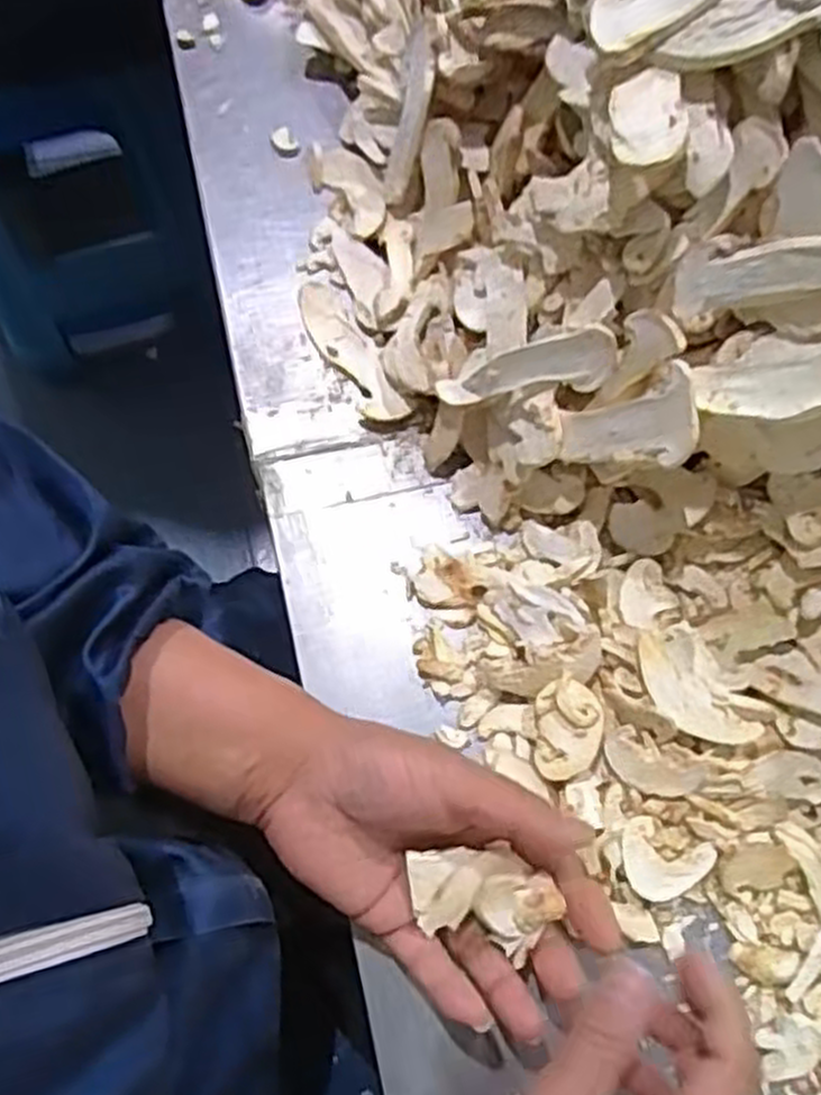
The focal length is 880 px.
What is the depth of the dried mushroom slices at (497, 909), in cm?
37.9
